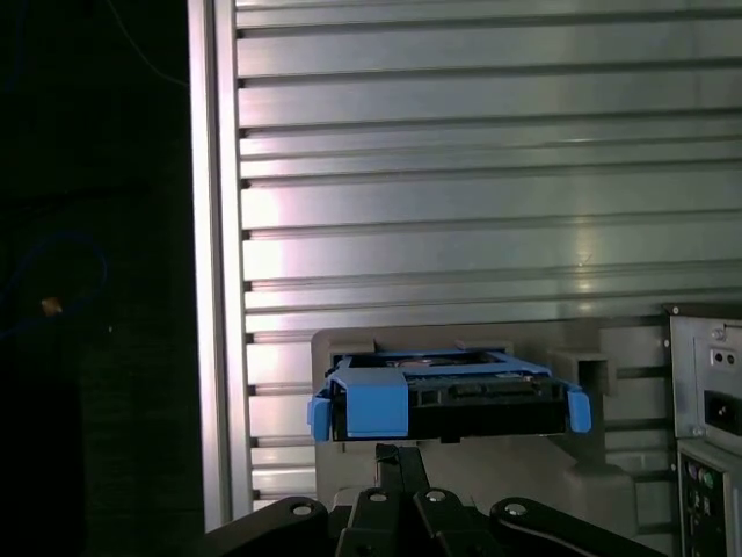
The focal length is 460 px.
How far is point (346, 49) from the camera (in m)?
0.357
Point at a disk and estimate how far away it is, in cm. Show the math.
Position in the image: (446, 395)
Endpoints: (309, 401), (582, 391)
Apparent size = √((582 − 309)² + (401 − 391)²) = 273 px
Actual size ≈ 11.5 cm
Depth = focal length × actual size / apparent size = 460 × 11.5 / 273 = 19.4 cm
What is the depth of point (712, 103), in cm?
35.7
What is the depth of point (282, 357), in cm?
35.1
